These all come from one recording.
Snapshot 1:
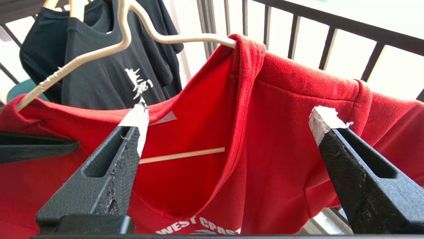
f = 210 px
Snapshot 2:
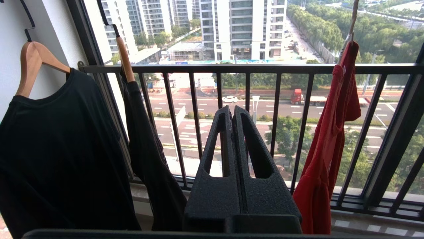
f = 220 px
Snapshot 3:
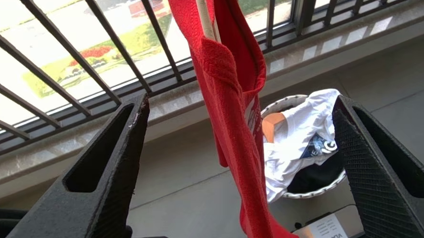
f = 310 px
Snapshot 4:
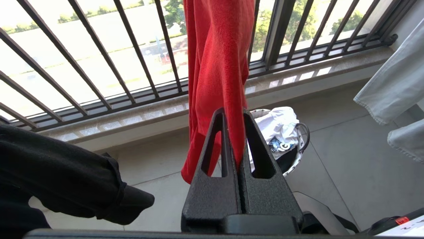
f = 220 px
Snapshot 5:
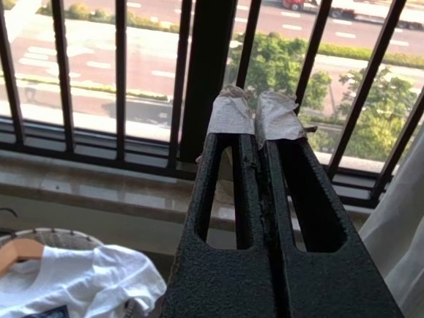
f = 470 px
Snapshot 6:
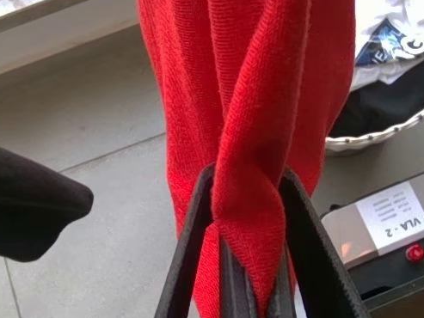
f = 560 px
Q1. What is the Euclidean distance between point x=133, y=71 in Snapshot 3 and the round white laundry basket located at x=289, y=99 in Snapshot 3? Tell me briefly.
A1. Around 59.7 centimeters, point to point.

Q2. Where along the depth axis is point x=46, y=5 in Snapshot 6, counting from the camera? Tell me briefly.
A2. About 115.3 centimeters from the camera.

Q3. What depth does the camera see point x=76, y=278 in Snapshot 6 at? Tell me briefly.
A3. 124.4 centimeters, roughly.

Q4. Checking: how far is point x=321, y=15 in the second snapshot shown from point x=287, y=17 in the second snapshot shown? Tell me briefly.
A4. Around 14.3 centimeters, point to point.

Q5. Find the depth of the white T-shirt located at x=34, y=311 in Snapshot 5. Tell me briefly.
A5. Depth: 85.4 centimeters.

